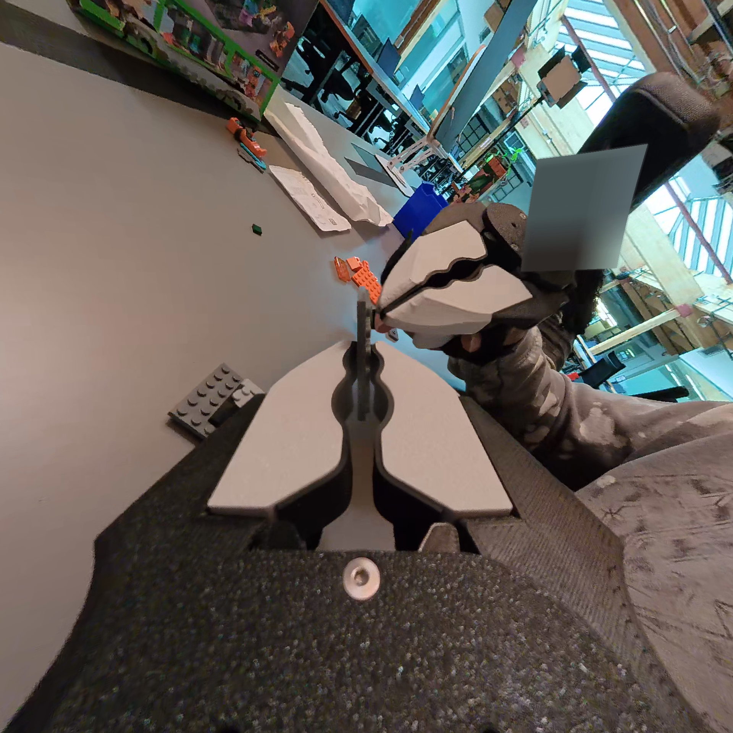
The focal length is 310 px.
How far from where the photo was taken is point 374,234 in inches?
20.96

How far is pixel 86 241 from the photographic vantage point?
0.171 metres

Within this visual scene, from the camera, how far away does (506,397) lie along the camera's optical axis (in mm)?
342

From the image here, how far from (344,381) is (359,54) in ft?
10.763

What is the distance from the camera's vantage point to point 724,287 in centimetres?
476.4

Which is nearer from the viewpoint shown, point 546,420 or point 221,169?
point 221,169

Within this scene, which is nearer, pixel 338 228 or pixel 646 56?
pixel 338 228

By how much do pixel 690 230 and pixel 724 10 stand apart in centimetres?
300.0

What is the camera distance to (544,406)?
0.373 m

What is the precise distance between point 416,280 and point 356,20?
21.709 feet

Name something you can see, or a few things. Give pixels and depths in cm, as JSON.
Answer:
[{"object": "grey table", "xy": [119, 238], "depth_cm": 18.6}, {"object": "thin dark grey studded plate", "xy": [362, 325], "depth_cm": 11.2}]

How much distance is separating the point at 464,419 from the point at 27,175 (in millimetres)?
253

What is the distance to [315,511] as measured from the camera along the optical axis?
6.9 centimetres

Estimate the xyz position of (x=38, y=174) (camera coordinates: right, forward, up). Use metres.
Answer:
(-0.181, 0.170, 0.106)

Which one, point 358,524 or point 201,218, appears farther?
point 201,218

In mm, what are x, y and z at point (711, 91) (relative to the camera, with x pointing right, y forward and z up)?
(3685, 3289, 2938)

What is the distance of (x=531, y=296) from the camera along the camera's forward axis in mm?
175

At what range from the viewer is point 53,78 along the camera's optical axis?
211 mm
